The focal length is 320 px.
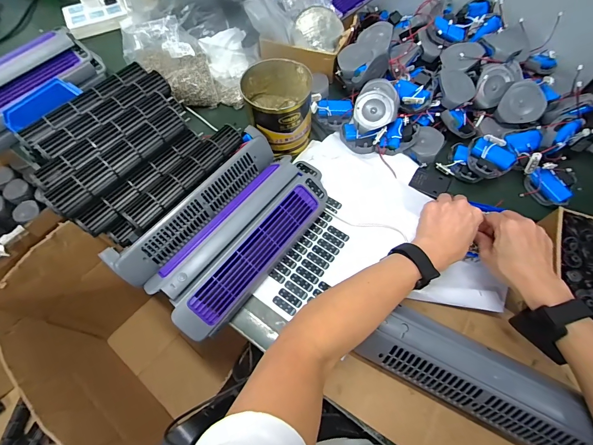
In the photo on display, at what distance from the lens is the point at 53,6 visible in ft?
2.711

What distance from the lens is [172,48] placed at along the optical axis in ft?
1.911

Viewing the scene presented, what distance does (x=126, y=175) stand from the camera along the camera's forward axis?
0.478 meters

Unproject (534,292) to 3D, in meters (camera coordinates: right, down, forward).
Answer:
(0.281, 0.082, 0.375)

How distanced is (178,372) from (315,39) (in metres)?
1.043

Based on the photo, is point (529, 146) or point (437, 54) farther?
point (437, 54)

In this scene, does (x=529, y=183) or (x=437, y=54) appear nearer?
(x=529, y=183)

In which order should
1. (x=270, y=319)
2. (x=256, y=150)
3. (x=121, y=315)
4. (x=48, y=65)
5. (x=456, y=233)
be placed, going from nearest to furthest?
(x=456, y=233) → (x=270, y=319) → (x=256, y=150) → (x=48, y=65) → (x=121, y=315)

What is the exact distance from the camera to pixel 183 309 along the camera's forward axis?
0.425 meters

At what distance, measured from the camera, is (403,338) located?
1.246 feet

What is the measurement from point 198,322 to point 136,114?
1.100ft

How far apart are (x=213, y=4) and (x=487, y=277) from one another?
817mm

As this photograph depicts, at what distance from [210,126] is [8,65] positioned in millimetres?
369

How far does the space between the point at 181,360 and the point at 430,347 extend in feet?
3.011

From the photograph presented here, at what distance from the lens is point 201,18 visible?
0.723 metres

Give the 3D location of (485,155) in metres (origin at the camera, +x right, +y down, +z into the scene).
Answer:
(0.331, -0.118, 0.555)

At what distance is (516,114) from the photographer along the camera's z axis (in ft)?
1.923

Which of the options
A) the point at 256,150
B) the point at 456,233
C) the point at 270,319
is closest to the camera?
the point at 456,233

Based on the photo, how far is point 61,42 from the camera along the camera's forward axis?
0.613m

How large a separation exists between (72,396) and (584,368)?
0.906 m

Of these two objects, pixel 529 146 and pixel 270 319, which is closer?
pixel 270 319

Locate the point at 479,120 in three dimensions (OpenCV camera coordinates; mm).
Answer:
(359, -200, 623)

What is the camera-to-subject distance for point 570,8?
673 mm
